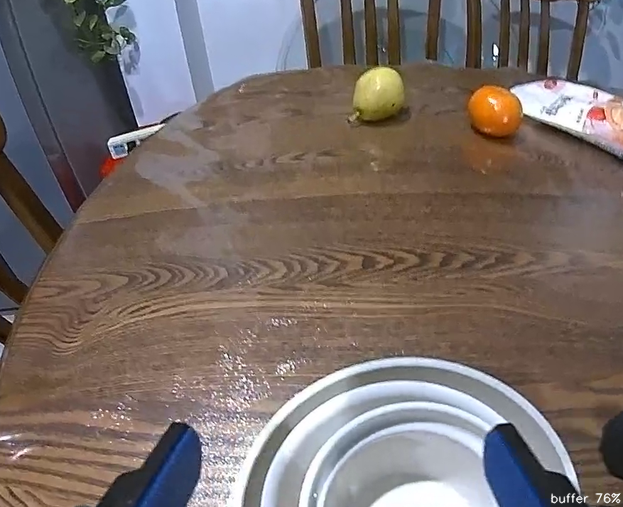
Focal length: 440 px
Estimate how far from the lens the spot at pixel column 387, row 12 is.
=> 42.6 in
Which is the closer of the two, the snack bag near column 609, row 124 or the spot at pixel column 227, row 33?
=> the snack bag near column 609, row 124
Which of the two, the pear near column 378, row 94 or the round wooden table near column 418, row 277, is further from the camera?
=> the pear
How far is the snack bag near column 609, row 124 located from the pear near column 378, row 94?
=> 10.3 in
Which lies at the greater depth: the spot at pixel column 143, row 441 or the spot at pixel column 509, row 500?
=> the spot at pixel column 143, row 441
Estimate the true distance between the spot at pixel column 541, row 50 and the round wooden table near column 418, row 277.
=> 47.4 in
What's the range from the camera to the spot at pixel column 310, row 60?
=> 45.4 in
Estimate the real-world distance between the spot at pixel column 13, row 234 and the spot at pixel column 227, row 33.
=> 36.4 in
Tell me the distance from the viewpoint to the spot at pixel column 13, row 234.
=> 43.7 in
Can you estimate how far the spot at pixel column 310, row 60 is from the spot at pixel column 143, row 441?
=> 44.8 in
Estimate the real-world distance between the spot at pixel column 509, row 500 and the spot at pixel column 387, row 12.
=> 49.3 in
